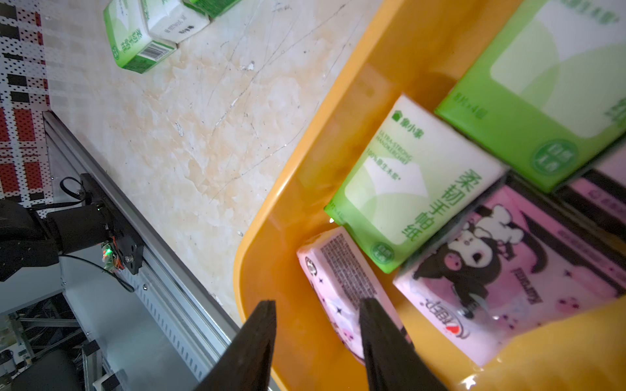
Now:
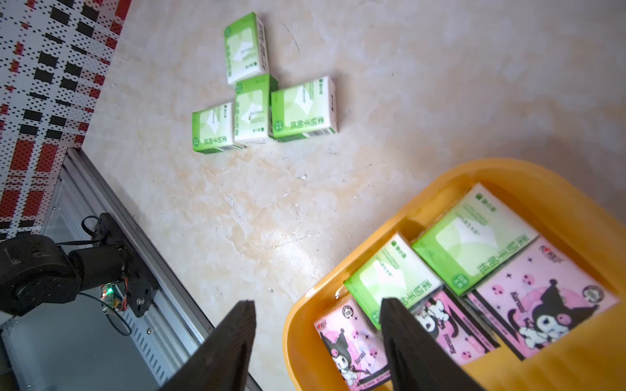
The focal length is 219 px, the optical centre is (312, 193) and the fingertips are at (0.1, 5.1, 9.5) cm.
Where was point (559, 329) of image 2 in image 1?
out of view
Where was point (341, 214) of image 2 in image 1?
[307, 109]
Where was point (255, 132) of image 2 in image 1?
[165, 3]
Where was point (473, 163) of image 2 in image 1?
out of view
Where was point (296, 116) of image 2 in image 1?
out of view
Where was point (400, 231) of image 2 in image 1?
[410, 93]
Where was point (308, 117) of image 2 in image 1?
out of view
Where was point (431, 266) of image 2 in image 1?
[477, 140]
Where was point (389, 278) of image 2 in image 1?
[393, 184]
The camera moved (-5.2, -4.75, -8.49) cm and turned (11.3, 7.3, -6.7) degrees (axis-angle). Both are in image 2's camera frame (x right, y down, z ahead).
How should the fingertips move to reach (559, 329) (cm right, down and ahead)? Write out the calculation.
Same point in image 1: out of view, so can't triangulate
Estimated depth ≈ 15.1 cm
Right of the camera ≈ 17.1 cm
Down from the camera ≈ 8.8 cm
Offset = (right, down, depth) - fingertips = (17.1, 8.8, 15.1) - (0.1, 5.1, 9.5) = (17.0, 3.7, 5.6) cm
Between the fingers? no
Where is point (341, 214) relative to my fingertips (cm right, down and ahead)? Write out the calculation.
Same point in image 1: (307, 109)
Lens distortion: small, but non-square pixels can throw off triangulation
Estimated depth ≈ 24.9 cm
Right of the camera ≈ 3.3 cm
Down from the camera ≈ 2.2 cm
Offset = (right, down, depth) - fingertips = (3.3, 2.2, 24.9) - (0.1, 5.1, 9.5) = (3.2, -2.9, 15.4) cm
Between the fingers? no
